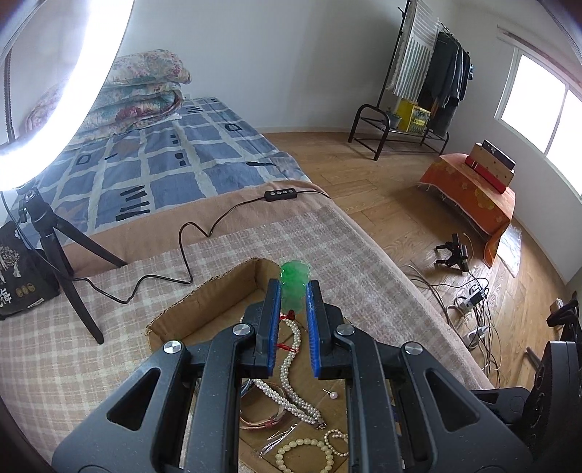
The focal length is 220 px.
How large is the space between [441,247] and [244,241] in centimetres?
102.3

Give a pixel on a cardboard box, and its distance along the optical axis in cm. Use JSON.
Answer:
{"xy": [204, 295], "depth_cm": 22.7}

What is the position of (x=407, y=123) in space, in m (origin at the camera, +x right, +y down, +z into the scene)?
(1.013, -0.930, 1.607)

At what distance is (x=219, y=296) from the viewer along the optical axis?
24.5 cm

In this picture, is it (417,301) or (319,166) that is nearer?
(417,301)

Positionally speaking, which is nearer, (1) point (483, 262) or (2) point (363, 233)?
(2) point (363, 233)

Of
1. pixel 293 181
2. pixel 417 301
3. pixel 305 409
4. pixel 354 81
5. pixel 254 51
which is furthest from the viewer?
pixel 354 81

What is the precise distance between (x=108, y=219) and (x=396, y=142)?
2.436m

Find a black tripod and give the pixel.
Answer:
(58, 262)

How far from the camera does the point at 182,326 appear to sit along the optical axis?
0.704 feet

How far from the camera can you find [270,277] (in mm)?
274

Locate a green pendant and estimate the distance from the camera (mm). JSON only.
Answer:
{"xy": [294, 284], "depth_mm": 121}

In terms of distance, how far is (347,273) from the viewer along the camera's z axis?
1.120ft

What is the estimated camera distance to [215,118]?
83.3 centimetres

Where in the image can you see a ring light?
(73, 109)

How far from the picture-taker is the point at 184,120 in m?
0.787

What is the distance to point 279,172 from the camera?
0.562m

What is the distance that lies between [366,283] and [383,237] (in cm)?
68.6

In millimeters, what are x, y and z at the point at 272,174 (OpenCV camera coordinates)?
(-49, -139, 549)

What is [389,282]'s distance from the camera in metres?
0.333

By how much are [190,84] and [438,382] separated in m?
1.502
